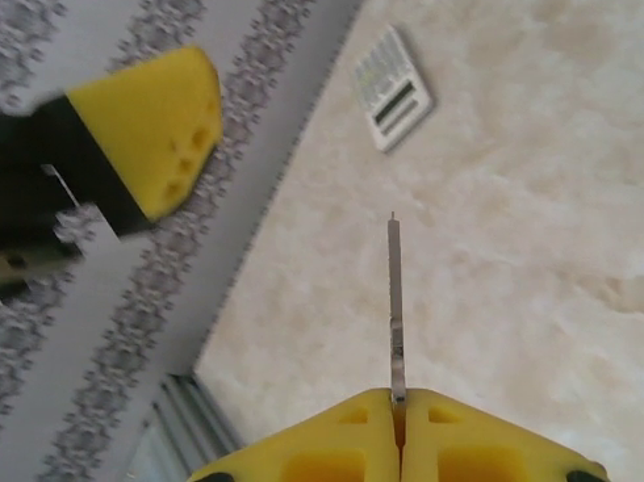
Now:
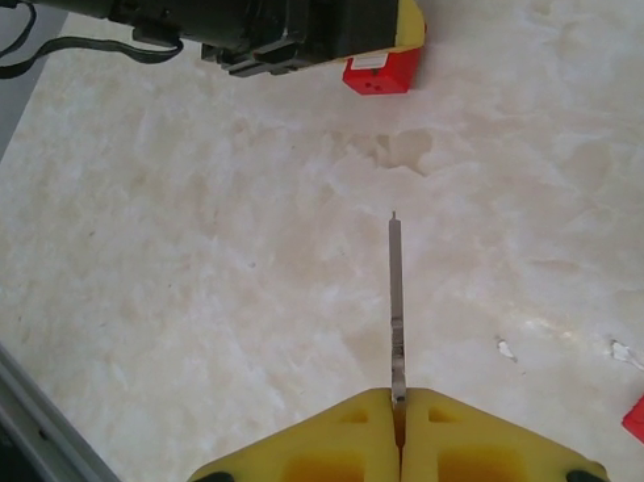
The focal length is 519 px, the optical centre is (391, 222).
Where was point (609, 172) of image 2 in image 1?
out of view
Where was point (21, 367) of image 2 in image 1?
hidden
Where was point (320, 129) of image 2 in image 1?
[542, 266]
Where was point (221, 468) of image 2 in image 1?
on the gripper
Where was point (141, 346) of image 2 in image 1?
hidden
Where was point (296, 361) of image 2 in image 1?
out of view
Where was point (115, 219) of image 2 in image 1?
[341, 334]
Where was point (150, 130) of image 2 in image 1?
[372, 254]
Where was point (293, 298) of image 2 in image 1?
hidden
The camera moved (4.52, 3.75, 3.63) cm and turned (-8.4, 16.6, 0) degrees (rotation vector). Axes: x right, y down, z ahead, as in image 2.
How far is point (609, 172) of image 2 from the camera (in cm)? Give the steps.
Same point in image 1: out of view, so can't triangulate
Estimated depth ≈ 24.5 cm
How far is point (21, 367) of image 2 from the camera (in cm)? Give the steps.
Same point in image 1: hidden, so can't triangulate
Estimated depth ≈ 45.1 cm
